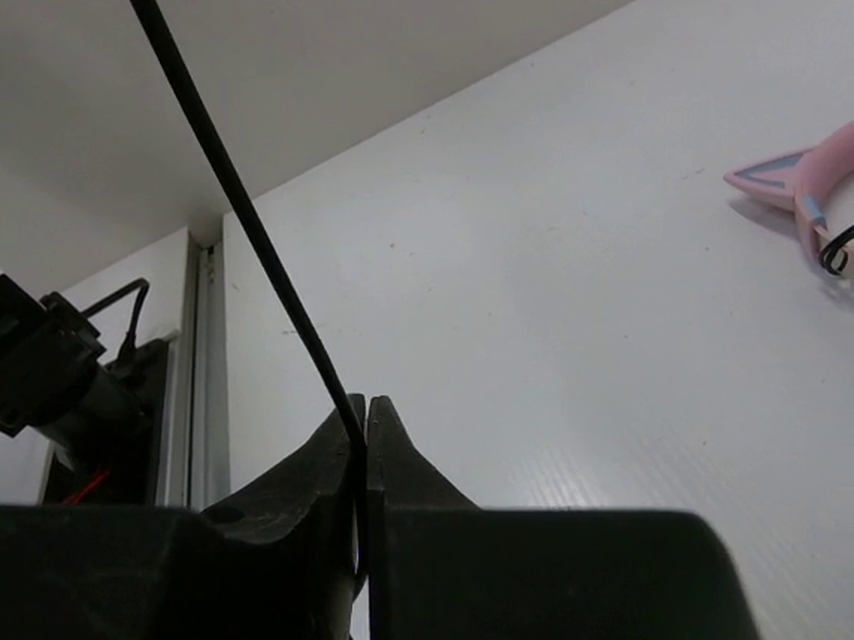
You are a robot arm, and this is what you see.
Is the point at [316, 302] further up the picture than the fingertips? yes
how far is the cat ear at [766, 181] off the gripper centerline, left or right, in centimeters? right by 22.6 centimeters
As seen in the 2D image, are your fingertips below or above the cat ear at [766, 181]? below
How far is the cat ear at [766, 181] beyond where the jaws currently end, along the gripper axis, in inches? approx. 8.2 inches
